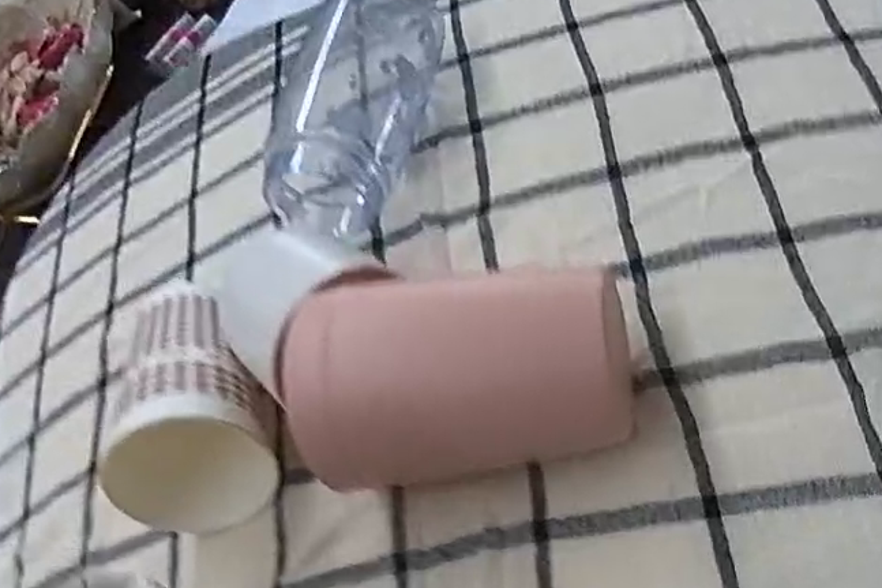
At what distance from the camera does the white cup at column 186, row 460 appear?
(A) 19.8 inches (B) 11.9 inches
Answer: B
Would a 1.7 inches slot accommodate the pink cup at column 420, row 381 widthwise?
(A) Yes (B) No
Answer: B
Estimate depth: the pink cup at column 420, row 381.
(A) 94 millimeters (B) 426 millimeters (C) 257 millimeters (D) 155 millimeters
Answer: C
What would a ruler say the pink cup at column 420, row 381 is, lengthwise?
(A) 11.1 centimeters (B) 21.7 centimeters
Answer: A
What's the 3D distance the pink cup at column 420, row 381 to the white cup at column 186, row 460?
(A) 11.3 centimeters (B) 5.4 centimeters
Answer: A
